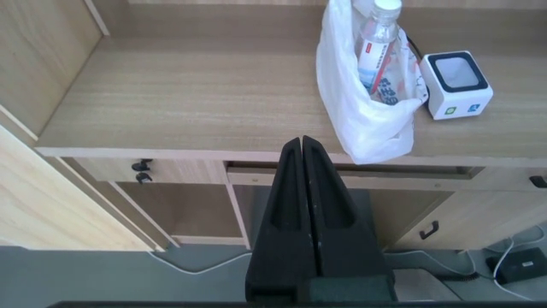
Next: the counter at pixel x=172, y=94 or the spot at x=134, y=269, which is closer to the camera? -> It looks like the counter at pixel x=172, y=94 is nearer.
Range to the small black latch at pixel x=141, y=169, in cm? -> About 51.4 cm from the camera.
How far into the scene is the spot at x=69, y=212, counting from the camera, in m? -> 0.719 m.
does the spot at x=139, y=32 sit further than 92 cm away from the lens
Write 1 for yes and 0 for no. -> 0
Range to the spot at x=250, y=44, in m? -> Approximately 0.643 m.
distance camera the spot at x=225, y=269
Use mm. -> Maybe 1043 mm.
